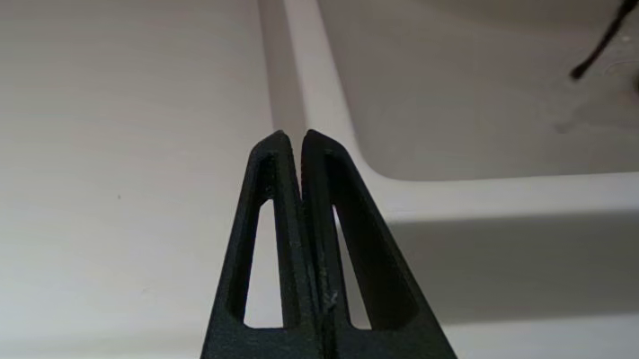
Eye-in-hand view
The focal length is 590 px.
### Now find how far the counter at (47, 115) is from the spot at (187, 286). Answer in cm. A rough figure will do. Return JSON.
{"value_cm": 13}

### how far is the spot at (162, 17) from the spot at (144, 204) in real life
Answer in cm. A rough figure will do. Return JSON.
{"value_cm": 17}

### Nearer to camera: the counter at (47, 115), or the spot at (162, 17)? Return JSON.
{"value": "counter at (47, 115)"}

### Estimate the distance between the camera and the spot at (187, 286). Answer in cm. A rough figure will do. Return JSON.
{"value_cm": 22}

